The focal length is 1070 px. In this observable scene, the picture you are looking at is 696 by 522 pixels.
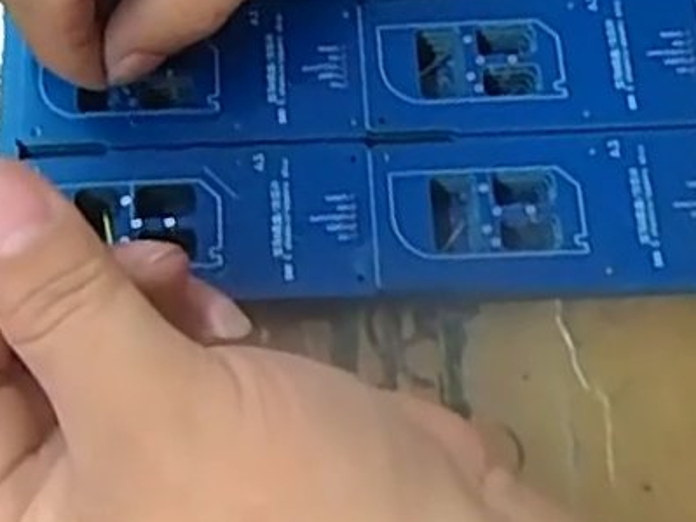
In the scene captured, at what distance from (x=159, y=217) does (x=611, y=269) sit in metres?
0.113

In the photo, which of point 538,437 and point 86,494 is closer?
point 86,494

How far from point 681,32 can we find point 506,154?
0.059m

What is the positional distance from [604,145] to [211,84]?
0.336 feet

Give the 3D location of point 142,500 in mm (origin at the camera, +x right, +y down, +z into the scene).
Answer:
(-34, 39, 179)

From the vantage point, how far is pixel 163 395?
0.178 m

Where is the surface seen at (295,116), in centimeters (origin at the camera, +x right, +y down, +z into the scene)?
(-1.4, -3.8, 27.5)

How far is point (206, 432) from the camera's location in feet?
0.578

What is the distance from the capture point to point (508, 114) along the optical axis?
279 mm

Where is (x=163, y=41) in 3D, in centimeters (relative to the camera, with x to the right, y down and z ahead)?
(-4.4, -5.3, 25.0)

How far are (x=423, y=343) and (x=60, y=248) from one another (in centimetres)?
12.1

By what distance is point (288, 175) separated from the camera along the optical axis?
272 millimetres

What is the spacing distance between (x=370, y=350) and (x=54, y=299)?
115mm

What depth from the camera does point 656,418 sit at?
28.3 centimetres

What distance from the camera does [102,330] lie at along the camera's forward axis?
0.182 metres

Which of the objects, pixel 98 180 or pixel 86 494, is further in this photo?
pixel 98 180

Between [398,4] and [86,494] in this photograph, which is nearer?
[86,494]

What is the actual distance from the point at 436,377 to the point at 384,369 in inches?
0.53

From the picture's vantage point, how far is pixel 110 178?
26.9cm

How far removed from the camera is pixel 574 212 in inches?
10.78

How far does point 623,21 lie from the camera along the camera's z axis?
0.285 m
